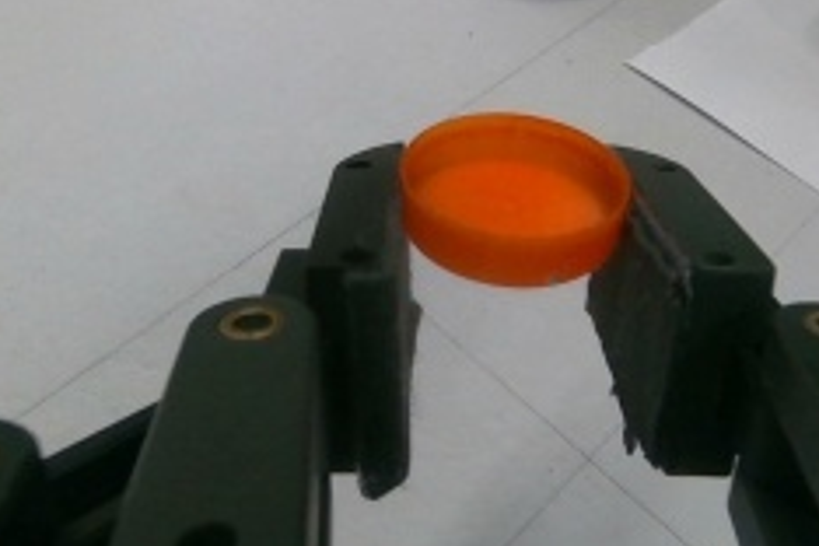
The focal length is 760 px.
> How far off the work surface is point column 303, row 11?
0.0 centimetres
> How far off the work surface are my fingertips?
6.6 centimetres
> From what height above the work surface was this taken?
15.2 centimetres
